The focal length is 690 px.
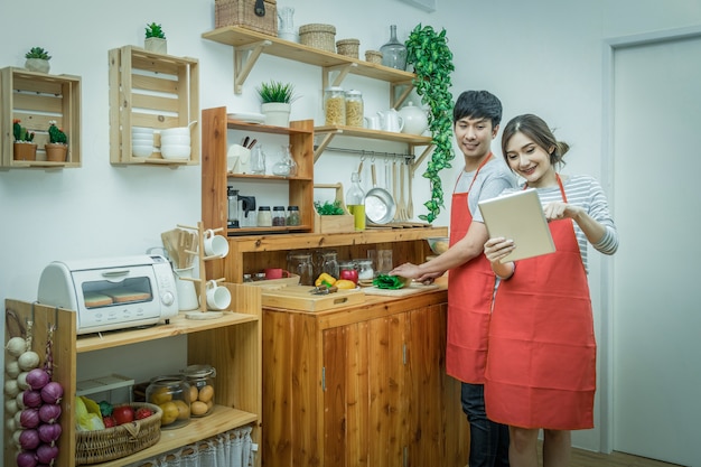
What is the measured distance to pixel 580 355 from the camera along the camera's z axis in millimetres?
2391

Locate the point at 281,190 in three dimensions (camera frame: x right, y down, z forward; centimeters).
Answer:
(-33, -20, 328)

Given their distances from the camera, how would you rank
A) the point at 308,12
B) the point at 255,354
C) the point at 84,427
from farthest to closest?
the point at 308,12, the point at 255,354, the point at 84,427

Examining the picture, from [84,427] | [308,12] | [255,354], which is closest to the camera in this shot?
[84,427]

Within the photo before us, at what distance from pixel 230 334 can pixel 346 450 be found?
2.11 feet

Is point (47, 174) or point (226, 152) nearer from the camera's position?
point (47, 174)

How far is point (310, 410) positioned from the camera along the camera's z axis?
260cm

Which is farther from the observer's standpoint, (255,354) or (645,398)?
(645,398)

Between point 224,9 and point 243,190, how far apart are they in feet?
2.57

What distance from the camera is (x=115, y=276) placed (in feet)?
7.43

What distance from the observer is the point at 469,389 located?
2.84 meters

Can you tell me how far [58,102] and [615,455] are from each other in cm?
328

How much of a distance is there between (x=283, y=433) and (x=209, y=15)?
69.7 inches

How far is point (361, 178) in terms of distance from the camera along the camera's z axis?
150 inches

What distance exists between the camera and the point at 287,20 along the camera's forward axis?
318 centimetres

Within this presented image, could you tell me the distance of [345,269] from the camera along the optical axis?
11.0ft

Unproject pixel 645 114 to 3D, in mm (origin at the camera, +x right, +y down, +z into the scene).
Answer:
(1586, -638, 3697)

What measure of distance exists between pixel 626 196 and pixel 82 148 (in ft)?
9.15

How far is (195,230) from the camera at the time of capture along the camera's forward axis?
8.66 ft

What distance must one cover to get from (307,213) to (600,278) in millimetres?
1729

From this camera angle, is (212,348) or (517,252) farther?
(212,348)

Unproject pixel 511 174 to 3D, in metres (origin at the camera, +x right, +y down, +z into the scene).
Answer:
(0.65, -0.24, 2.77)

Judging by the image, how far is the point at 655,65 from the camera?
12.0 ft
